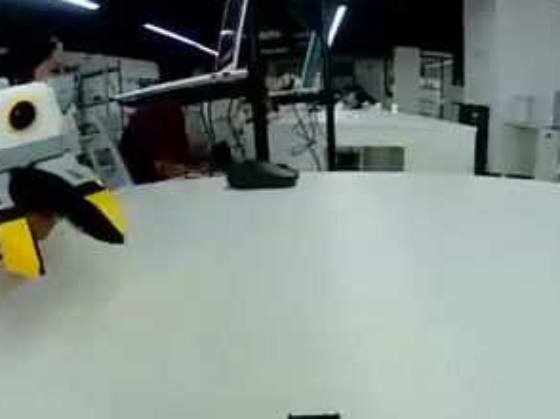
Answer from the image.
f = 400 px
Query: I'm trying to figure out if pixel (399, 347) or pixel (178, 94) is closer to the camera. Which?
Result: pixel (399, 347)
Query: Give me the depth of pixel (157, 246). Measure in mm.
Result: 356 millimetres
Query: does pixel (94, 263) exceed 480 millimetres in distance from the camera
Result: no
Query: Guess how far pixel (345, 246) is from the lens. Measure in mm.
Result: 325 millimetres
